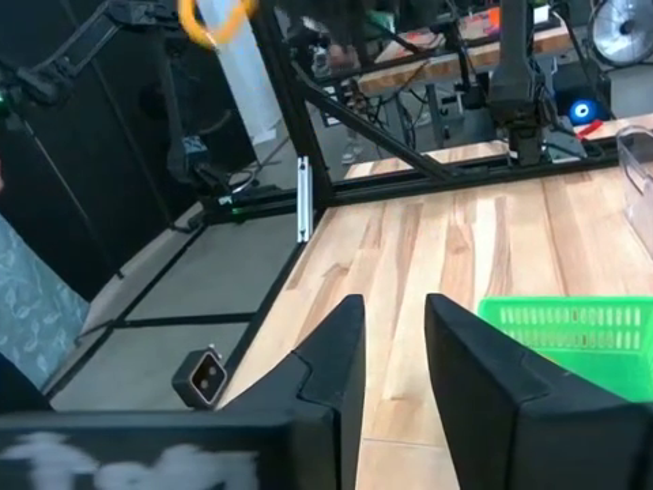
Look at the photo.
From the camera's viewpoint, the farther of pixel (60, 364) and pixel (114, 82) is pixel (114, 82).
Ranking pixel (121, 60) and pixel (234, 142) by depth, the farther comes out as pixel (234, 142).
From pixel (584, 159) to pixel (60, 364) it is 2.50 m.
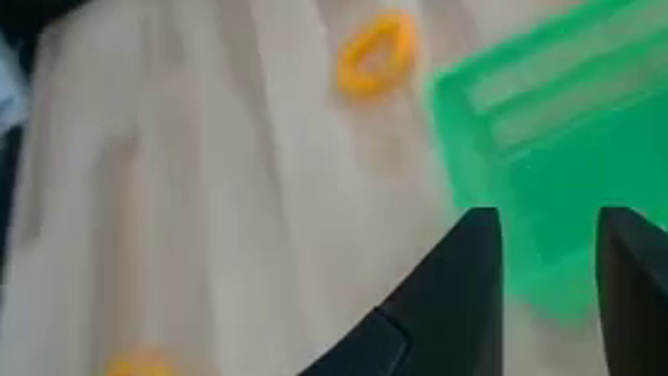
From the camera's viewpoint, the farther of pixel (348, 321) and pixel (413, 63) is pixel (413, 63).
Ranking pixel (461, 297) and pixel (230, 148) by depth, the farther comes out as pixel (230, 148).
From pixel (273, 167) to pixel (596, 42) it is 0.20 m.
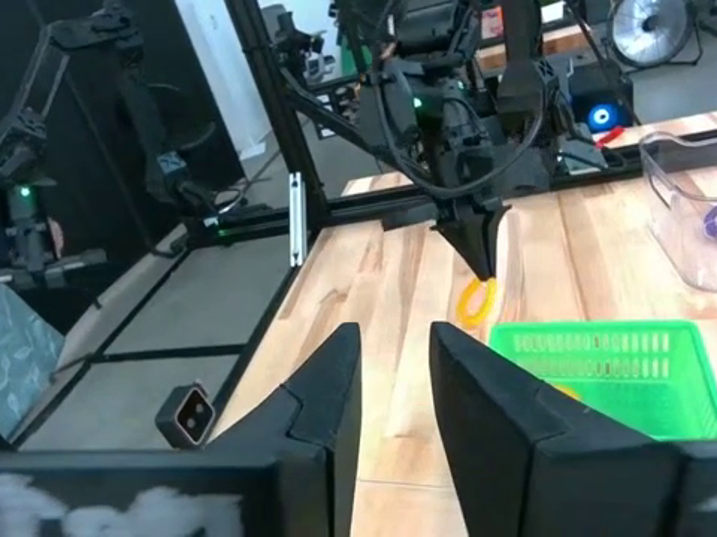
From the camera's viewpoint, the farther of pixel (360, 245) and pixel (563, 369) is pixel (360, 245).
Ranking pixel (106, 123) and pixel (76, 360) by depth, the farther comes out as pixel (106, 123).
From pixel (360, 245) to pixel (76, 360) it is 2.25 m.
